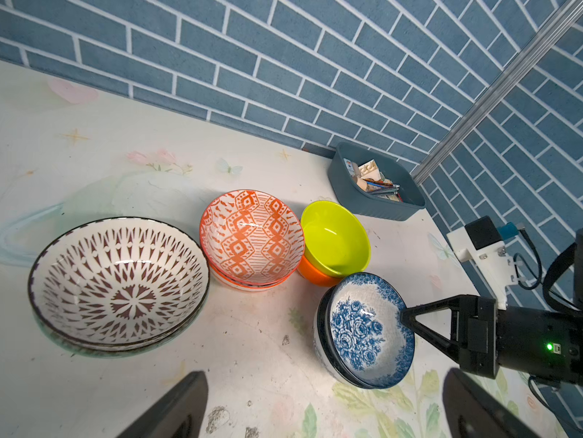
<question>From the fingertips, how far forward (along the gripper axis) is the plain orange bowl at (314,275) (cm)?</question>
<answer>21.1 centimetres</answer>
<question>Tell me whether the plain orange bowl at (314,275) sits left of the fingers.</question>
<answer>Yes</answer>
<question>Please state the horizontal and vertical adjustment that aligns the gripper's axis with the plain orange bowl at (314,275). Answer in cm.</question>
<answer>1.2 centimetres to the left, 11.0 centimetres down</answer>
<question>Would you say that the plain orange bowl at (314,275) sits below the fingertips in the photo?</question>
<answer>No</answer>
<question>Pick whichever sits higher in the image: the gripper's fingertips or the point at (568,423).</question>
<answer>The gripper's fingertips</answer>
